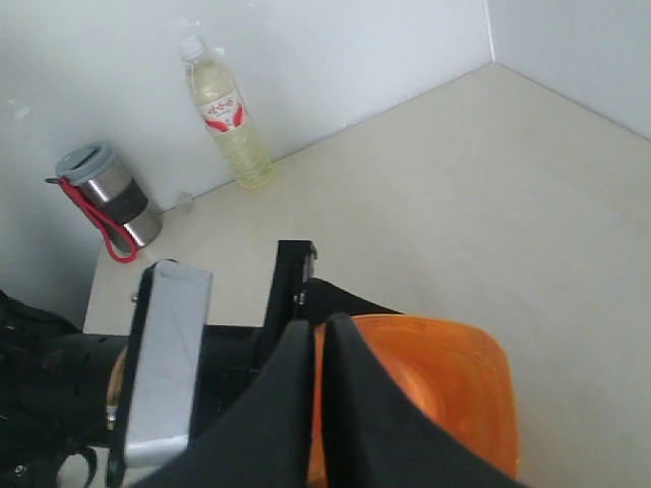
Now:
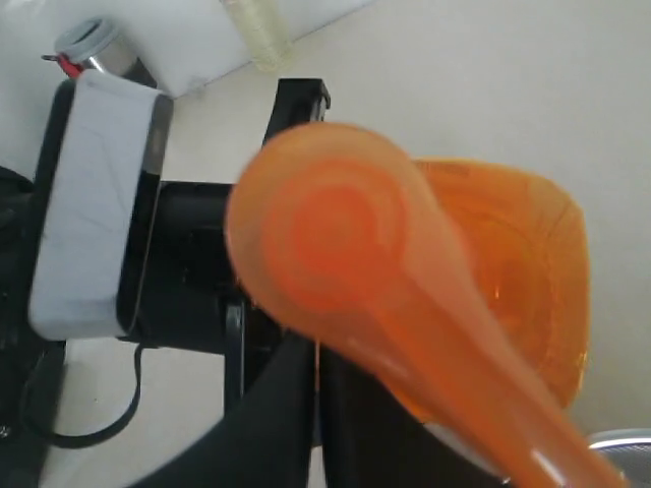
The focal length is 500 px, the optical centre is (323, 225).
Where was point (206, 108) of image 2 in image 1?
[193, 220]
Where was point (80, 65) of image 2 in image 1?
[80, 187]
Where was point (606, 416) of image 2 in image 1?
out of view
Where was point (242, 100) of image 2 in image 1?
[226, 213]
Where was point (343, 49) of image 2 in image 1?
[318, 169]
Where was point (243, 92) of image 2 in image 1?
[227, 205]
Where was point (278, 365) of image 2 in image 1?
on the gripper
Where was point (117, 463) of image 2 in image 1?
out of view
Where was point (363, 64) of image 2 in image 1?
[337, 185]
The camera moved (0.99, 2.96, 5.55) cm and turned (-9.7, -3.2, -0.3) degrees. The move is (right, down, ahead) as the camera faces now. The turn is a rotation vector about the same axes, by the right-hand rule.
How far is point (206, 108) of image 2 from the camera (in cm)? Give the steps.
In image 1: (193, 220)
Lens distortion: small
Without the rotation = (193, 220) rotated by (9.7, 3.2, 0.3) degrees = (221, 134)
Shift in y = 134 − 108 = 26 px
Pixels from centre = 134 − 225 = -91 px
Depth = (focal length × move down − pixels from centre × move ahead) / shift = (500 × 2.96 − (-91) × 5.55) / 26 = (1480 − (-505.05)) / 26 = 1985.05 / 26 = 76.3 cm
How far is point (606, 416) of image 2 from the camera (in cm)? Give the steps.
In image 1: out of view, so can't triangulate
Depth by eye ≈ 28.4 cm
